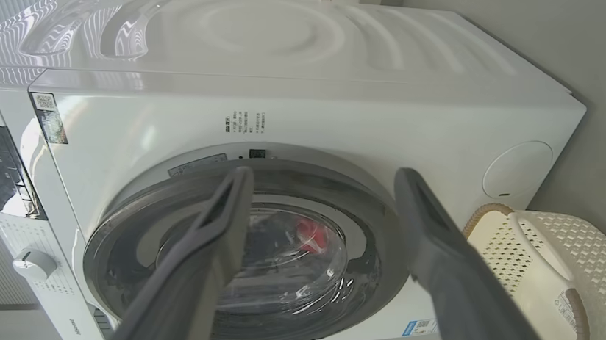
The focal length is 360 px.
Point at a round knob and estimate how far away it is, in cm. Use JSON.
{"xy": [33, 264], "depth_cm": 48.7}
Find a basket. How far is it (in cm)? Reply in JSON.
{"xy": [585, 297], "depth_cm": 34.9}
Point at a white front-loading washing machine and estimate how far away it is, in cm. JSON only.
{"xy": [131, 89], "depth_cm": 37.6}
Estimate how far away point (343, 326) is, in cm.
65.3
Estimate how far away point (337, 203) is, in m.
0.448
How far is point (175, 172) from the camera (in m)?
0.428
